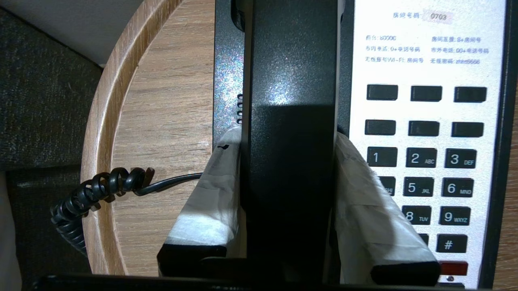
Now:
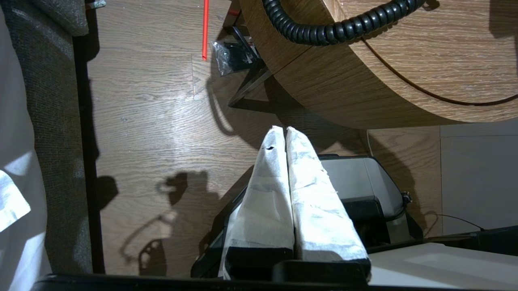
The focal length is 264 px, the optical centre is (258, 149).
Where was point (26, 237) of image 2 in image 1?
out of view
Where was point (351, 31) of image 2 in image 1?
moved
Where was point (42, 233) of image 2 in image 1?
out of view
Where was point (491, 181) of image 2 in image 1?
out of view
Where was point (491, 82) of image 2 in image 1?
out of view
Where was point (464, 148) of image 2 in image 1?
out of view
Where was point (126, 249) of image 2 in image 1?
out of view
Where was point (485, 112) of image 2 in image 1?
out of view
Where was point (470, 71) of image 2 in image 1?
out of view
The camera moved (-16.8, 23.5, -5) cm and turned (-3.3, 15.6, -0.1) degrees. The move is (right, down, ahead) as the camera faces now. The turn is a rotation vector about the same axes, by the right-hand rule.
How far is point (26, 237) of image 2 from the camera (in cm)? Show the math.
In image 1: out of view, so can't triangulate
Estimated depth: about 34.5 cm
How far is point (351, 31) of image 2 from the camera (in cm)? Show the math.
In image 1: it moved, so can't triangulate
Estimated depth: about 19.4 cm
